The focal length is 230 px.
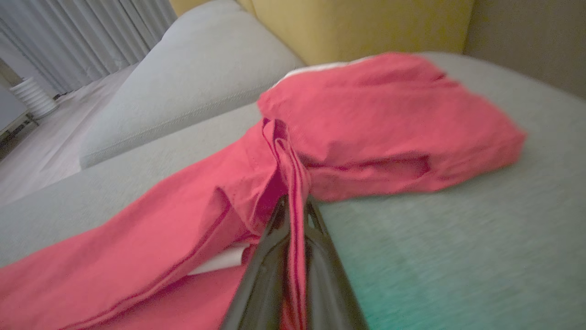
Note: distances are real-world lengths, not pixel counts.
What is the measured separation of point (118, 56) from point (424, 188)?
153.41 inches

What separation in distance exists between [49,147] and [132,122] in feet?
6.11

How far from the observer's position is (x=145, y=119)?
1.492 feet

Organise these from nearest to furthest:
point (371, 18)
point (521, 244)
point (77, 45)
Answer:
point (521, 244) < point (371, 18) < point (77, 45)

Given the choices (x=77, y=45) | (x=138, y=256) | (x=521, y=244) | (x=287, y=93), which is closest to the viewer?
(x=521, y=244)

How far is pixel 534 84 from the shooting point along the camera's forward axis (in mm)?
211

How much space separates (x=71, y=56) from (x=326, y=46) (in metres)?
3.84

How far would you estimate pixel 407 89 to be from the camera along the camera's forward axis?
0.545ft

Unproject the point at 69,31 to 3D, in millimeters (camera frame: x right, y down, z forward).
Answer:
(-2659, -1804, 2506)

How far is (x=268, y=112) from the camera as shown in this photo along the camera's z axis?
7.37 inches

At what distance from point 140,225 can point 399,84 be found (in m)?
0.22

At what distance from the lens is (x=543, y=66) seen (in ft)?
1.15

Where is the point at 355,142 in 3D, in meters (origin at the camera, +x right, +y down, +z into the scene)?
(0.042, -0.028, 0.154)

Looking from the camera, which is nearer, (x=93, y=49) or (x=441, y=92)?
(x=441, y=92)

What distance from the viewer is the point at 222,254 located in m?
0.13

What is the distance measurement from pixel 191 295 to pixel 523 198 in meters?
0.20

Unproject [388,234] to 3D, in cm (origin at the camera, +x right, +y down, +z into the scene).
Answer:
(5.6, 3.0, 13.3)

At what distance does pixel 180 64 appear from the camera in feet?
1.92

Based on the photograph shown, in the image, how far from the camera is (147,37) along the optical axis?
9.128 ft

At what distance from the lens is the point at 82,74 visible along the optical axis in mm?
2813

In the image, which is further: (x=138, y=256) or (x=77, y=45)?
(x=77, y=45)

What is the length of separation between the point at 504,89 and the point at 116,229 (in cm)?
36.5

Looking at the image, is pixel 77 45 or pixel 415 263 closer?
pixel 415 263
